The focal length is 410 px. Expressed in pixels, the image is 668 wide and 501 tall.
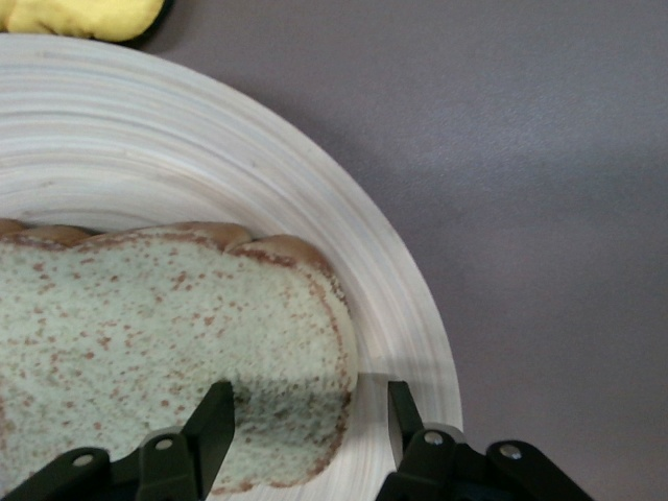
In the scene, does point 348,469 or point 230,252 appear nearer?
point 230,252

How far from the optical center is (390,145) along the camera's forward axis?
17.9cm

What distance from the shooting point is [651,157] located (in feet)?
0.607

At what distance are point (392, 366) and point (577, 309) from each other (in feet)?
0.336

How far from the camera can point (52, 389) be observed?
155mm

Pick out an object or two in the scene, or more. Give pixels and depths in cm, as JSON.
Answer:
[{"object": "plate", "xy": [344, 251], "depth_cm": 15.0}]

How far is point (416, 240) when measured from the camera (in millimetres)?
185

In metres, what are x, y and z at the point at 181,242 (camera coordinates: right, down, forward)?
(-0.055, -0.003, 0.144)

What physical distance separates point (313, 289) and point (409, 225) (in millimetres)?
64

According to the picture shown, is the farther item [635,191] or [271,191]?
[635,191]

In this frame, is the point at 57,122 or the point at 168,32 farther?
the point at 168,32

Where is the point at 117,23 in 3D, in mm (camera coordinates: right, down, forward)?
(-83, -87, 152)

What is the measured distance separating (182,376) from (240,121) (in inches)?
3.81

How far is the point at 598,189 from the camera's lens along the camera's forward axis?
0.186 m

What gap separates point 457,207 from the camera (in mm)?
184

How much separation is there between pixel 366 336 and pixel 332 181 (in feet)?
0.201

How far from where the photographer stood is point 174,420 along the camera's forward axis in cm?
15.7

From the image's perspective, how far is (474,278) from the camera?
0.189 m
